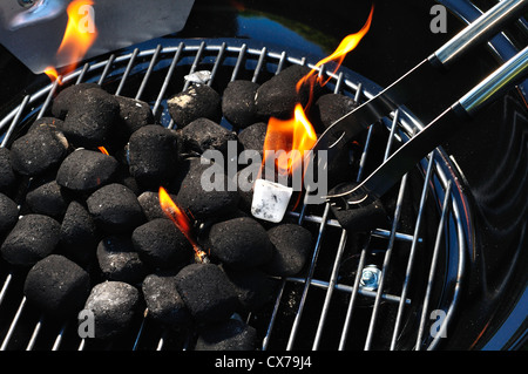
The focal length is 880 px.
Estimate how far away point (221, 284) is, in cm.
67.9
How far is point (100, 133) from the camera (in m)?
0.739
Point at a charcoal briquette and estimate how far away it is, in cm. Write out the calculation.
Pixel: (56, 286)
Endpoints: (26, 278), (88, 293)
Size in pixels = √((88 − 26)² + (293 − 278)²) = 64 px
True size ≈ 5.1 cm
Distance from the camera = focal length × true size ÷ size in pixels = 880 × 5.1 ÷ 64 = 70.1 cm
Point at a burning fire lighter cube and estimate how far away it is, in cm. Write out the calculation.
Pixel: (270, 201)
Endpoints: (268, 219), (272, 182)
Size in pixels = √((272 − 268)² + (219 − 182)²) = 37 px
True size ≈ 3.1 cm
Distance from the camera = focal length × true size ÷ size in pixels = 880 × 3.1 ÷ 37 = 73.7 cm
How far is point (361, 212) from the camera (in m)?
0.713
